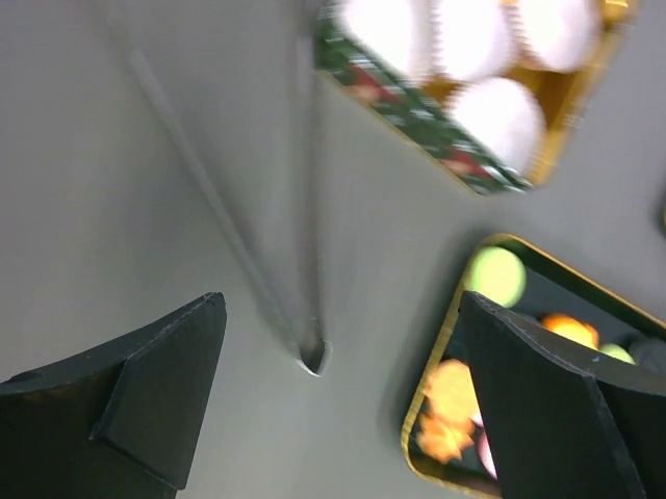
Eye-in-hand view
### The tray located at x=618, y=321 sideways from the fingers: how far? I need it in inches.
To line the gripper up with the tray located at x=618, y=321, it needs to move 9.7in to the right.

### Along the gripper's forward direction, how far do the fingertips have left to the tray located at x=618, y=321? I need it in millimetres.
Along where the gripper points, the separation between its tips and the tray located at x=618, y=321 is 101mm.

